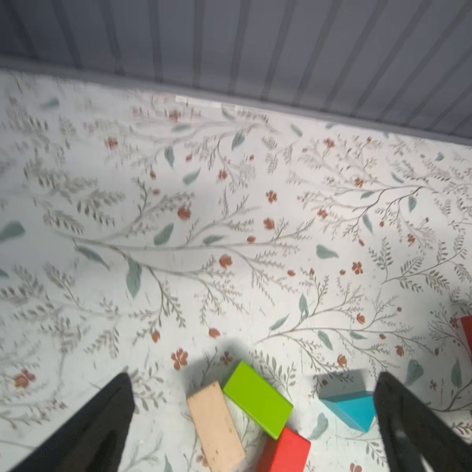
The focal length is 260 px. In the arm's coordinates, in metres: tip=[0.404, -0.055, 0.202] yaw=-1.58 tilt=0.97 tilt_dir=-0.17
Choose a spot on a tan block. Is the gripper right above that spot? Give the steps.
Tan block: at (209, 408)
Spot straight below the gripper: (212, 385)
Gap right in the picture ~ -0.001 m
Gap up in the picture ~ -0.016 m
Picture right, in the arm's axes = (cos(yaw), sin(yaw)) = (cos(-1.58), sin(-1.58)) = (-0.009, -1.000)
Picture up, in the arm's axes = (-sin(yaw), cos(yaw)) = (1.000, -0.009)
Move = gap right * picture right + gap up * picture up = -0.001 * (-0.009, -1.000) + (-0.016) * (1.000, -0.009) = (-0.016, 0.001) m
New position = tip + move = (0.404, -0.055) + (-0.016, 0.001) = (0.388, -0.054) m
Distance to move = sqrt((-0.016)**2 + 0.001**2) = 0.016 m
Lined up (within 0.02 m)? 0.016 < 0.02, so yes
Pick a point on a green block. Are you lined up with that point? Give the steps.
Green block: at (256, 397)
Spot straight below the gripper: (212, 385)
Gap right in the picture ~ 0.039 m
Gap up in the picture ~ -0.008 m
Picture right, in the arm's axes = (cos(yaw), sin(yaw)) = (cos(-1.58), sin(-1.58)) = (-0.009, -1.000)
Picture up, in the arm's axes = (-sin(yaw), cos(yaw)) = (1.000, -0.009)
Move = gap right * picture right + gap up * picture up = 0.039 * (-0.009, -1.000) + (-0.008) * (1.000, -0.009) = (-0.008, -0.039) m
New position = tip + move = (0.404, -0.055) + (-0.008, -0.039) = (0.396, -0.094) m
Distance to move = sqrt((-0.008)**2 + (-0.039)**2) = 0.040 m
Lined up (within 0.02 m)? 0.040 >= 0.02, so no
